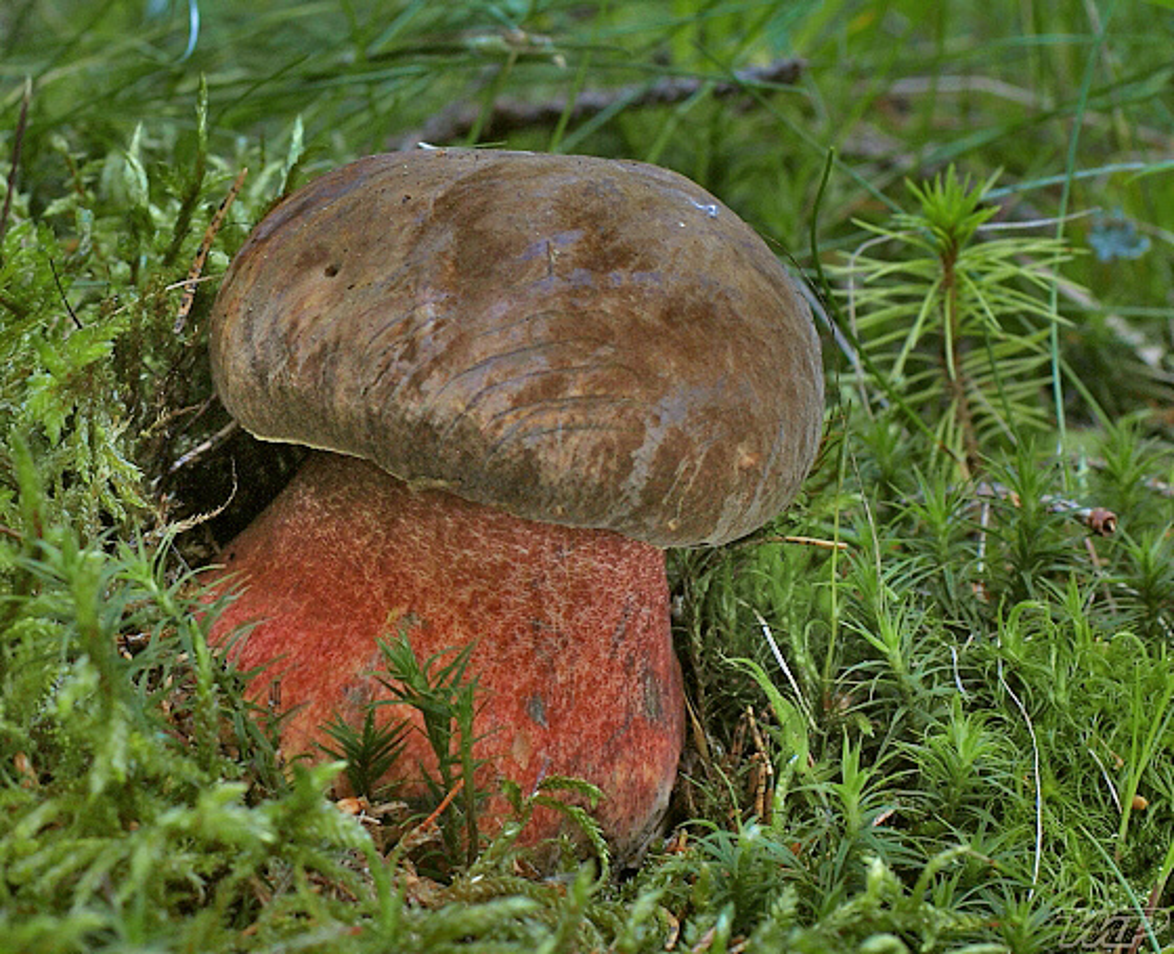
Looking at this picture, how long is the red mushroom stem at pixel (455, 596)? Use millimetres. Format: JSON
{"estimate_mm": 71}
What's the distance to the bolete mushroom at pixel (506, 445) from the camera position? Use millimetres. Format: JSON
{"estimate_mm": 203}
Before I pick it up, is the bolete mushroom at pixel (506, 445) wider than 200 millimetres? Format: JSON
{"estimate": false}
